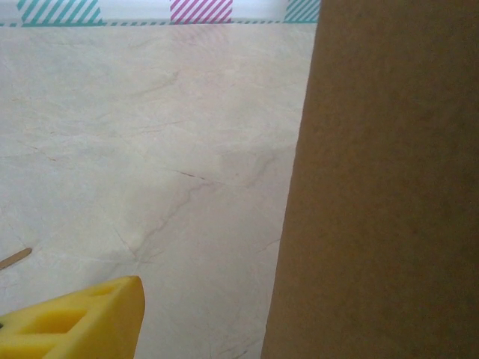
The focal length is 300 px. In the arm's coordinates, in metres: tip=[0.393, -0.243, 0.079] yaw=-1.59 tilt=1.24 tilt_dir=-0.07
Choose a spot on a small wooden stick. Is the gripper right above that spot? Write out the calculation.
Small wooden stick: at (12, 259)
Going straight down, the gripper lands at: (219, 346)
Offset right in the picture ≈ -0.108 m
Offset up in the picture ≈ 0.037 m
Picture right, in the arm's axes = (cos(yaw), sin(yaw)) = (cos(-1.59), sin(-1.59)) = (-0.019, -1.000)
Picture up, in the arm's axes = (-sin(yaw), cos(yaw)) = (1.000, -0.019)
Move = offset right * picture right + offset up * picture up = -0.108 * (-0.019, -1.000) + 0.037 * (1.000, -0.019) = (0.039, 0.107) m
Goal = tip + move = (0.393, -0.243) + (0.039, 0.107) = (0.432, -0.136) m
Distance to move = sqrt(0.039^2 + 0.107^2) = 0.114 m
Lined up (within 0.02 m)? 0.114 >= 0.02, so no
